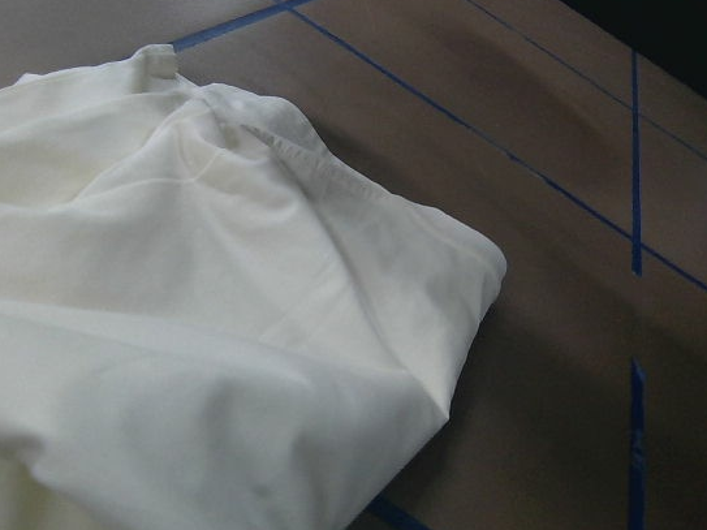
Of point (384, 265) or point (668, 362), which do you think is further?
point (668, 362)

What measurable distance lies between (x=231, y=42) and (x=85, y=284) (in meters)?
0.292

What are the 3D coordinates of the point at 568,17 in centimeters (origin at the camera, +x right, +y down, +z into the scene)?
(40.3, -46.5, 113.3)

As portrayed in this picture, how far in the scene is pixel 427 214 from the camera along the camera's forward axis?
0.414 metres

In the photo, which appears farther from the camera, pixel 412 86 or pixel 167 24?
pixel 412 86

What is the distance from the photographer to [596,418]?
353 mm

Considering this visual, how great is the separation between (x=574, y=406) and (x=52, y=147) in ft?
1.032

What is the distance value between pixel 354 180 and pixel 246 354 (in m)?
0.213

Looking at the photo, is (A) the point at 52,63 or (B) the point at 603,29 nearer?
(A) the point at 52,63

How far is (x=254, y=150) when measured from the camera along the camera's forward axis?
363mm

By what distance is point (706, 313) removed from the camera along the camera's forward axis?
0.515m

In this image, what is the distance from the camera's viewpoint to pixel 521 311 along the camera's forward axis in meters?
0.396

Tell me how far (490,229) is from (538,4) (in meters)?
0.808

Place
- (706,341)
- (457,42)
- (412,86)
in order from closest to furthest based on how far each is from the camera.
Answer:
(706,341), (412,86), (457,42)

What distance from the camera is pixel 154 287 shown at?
273mm

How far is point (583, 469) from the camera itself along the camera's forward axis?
319mm

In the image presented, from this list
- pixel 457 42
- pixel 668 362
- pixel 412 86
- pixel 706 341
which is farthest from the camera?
pixel 457 42

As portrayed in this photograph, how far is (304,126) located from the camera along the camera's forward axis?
1.361ft

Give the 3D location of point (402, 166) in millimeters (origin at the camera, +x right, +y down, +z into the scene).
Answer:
(38, -76, 464)

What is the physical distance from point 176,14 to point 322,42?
0.137 meters

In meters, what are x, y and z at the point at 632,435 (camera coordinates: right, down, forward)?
(0.167, 0.102, 0.356)

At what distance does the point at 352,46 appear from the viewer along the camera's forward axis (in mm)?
582

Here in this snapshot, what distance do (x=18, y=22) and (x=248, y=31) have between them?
180mm
